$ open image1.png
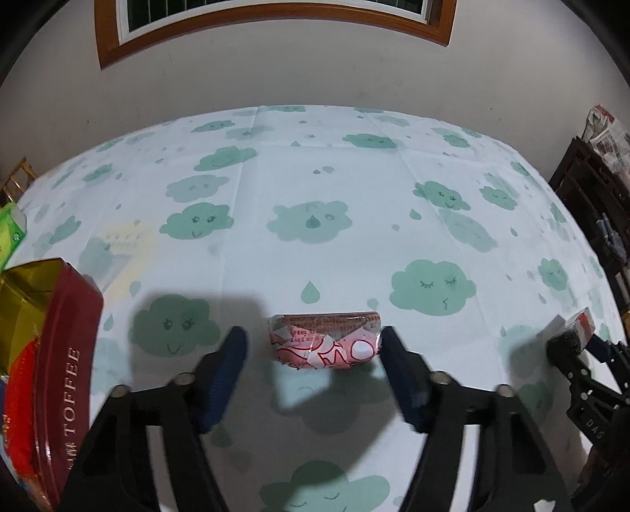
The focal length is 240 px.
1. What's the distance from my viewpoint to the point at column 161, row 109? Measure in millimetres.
745
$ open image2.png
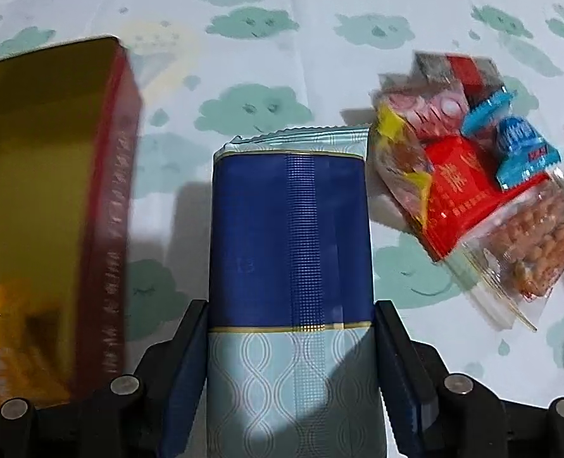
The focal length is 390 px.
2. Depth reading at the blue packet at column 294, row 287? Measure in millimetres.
114
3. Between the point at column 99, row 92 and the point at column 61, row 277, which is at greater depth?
point at column 99, row 92
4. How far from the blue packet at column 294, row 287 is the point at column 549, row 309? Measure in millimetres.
165
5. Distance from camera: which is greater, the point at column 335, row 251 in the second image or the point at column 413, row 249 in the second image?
point at column 413, row 249 in the second image
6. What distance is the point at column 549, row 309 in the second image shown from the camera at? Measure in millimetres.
182
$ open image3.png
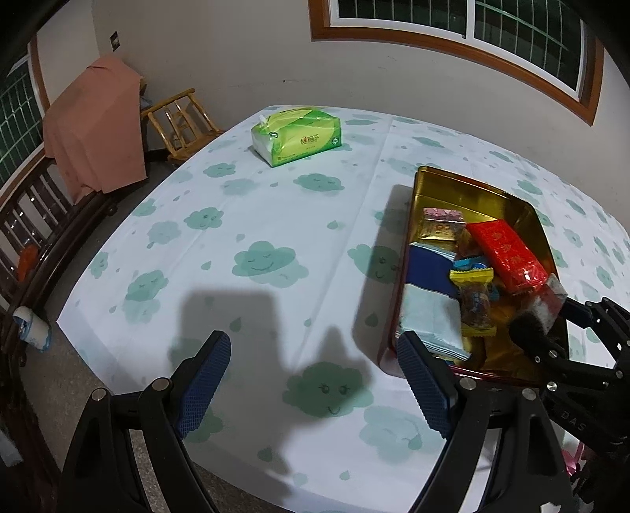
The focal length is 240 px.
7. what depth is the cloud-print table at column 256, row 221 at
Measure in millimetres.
288
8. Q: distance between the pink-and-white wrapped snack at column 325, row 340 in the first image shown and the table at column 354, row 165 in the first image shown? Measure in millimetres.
198
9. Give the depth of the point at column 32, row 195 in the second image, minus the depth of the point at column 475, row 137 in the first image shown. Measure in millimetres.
-158
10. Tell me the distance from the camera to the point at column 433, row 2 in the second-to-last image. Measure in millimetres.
294
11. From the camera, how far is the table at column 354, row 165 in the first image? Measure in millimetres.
238
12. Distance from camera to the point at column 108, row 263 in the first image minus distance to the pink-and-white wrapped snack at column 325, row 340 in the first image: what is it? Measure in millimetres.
52
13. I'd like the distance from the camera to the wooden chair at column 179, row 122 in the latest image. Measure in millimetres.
1216
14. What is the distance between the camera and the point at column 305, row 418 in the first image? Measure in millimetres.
110
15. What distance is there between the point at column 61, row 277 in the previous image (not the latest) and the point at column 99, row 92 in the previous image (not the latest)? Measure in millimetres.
123
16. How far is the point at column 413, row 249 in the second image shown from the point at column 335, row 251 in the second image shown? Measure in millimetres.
94
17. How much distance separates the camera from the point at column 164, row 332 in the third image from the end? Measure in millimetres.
130
